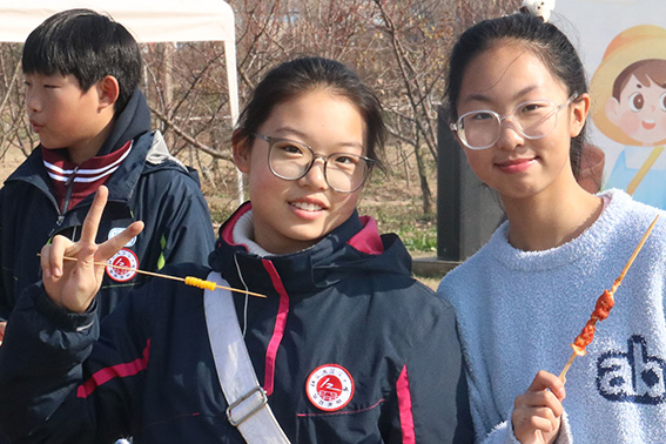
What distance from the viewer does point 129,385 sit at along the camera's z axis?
1.76 meters

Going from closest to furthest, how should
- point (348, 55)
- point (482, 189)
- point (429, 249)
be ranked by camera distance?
point (482, 189) → point (429, 249) → point (348, 55)

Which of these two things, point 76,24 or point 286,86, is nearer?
point 286,86

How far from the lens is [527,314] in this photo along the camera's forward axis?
1.71 meters

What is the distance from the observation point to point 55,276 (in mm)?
1610

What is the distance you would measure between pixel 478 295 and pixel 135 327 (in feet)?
1.51

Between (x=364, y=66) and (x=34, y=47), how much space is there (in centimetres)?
1527

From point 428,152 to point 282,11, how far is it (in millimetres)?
2997

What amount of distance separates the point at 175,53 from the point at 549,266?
1582cm

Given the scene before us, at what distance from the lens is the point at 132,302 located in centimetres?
182

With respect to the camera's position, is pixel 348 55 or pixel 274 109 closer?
pixel 274 109

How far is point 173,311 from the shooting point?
177 cm

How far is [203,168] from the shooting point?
58.8 ft

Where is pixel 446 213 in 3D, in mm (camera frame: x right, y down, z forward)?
(891, -68, 10499)

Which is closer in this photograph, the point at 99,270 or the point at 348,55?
the point at 99,270

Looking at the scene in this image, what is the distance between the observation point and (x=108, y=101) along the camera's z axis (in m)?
2.53

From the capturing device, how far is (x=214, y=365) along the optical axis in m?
1.69

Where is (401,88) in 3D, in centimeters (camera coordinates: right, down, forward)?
(89, -173, 1754)

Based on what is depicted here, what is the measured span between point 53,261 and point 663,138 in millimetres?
9332

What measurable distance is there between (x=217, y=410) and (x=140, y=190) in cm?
87

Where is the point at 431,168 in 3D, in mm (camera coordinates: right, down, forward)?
(1422, -768, 19376)

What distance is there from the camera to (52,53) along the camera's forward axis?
8.21 ft

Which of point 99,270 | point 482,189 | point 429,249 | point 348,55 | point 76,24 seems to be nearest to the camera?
point 99,270
